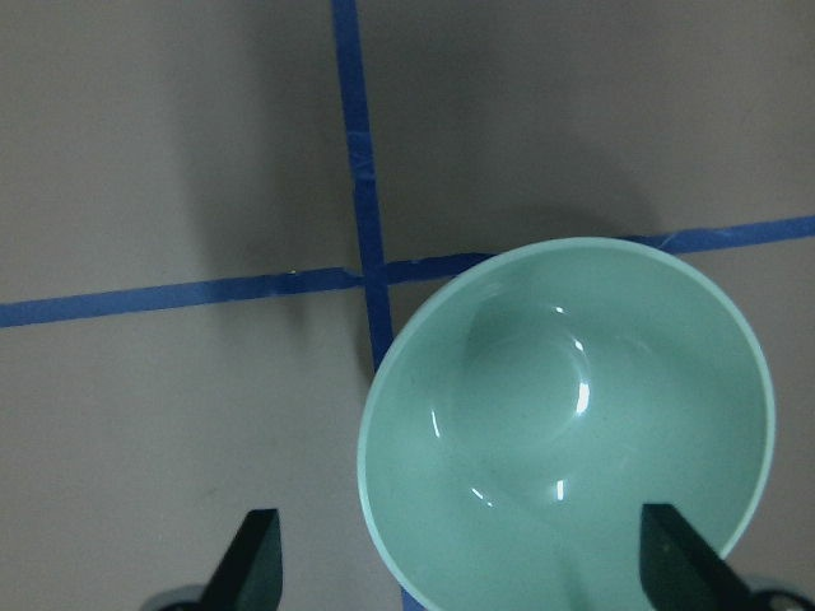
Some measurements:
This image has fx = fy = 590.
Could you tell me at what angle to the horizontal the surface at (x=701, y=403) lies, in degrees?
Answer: 69
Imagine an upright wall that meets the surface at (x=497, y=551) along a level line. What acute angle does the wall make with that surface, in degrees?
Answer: 20
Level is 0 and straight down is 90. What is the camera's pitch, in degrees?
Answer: 77
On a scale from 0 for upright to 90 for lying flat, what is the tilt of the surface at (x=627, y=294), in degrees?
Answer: 22
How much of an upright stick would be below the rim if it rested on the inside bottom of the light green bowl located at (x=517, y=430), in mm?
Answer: 66
